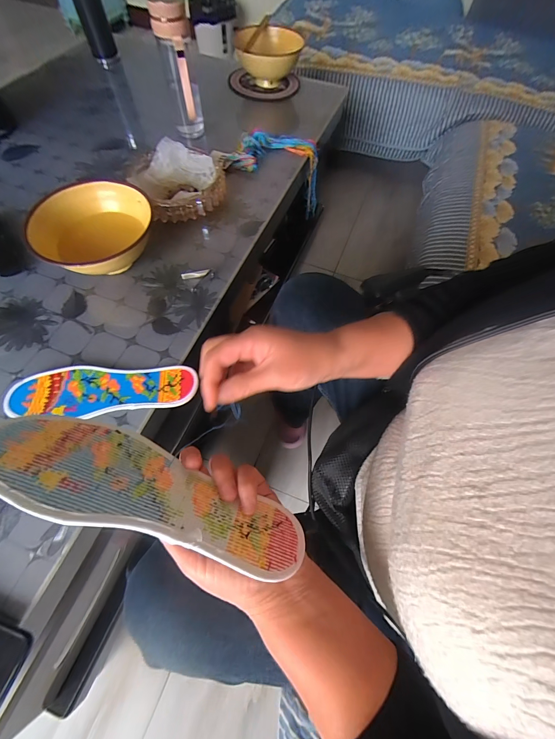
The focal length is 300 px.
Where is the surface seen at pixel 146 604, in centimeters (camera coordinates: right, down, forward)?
(-13.3, 23.9, 30.5)

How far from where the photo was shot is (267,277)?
92.3 cm

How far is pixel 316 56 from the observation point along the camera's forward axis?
1.17m

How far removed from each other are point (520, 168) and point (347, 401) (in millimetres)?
973

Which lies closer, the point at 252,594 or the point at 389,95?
the point at 252,594

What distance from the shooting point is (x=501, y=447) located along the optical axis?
17.8 cm

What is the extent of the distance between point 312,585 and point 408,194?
1649 mm

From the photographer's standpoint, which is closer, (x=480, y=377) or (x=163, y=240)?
(x=480, y=377)

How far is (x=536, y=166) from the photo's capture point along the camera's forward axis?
0.90 metres

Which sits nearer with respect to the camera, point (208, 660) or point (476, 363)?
point (476, 363)

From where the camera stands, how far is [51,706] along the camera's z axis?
0.53m

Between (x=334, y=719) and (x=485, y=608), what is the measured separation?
134mm

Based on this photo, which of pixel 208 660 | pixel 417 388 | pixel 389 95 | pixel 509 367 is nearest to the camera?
pixel 509 367

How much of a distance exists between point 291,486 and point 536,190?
1071 mm

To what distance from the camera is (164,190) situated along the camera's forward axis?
1.993 feet

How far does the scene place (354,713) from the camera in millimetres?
190

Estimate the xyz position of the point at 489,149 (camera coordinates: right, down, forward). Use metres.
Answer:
(0.656, -0.682, 0.930)

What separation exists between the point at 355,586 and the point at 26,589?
35.6cm

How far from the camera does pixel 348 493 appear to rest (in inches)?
15.39

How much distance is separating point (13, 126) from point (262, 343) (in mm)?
874

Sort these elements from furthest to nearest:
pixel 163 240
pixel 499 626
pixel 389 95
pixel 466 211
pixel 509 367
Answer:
pixel 389 95
pixel 466 211
pixel 163 240
pixel 509 367
pixel 499 626

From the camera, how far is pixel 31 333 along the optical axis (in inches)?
17.94

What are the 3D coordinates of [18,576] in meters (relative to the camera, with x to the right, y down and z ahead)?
(-0.281, 0.226, 0.327)
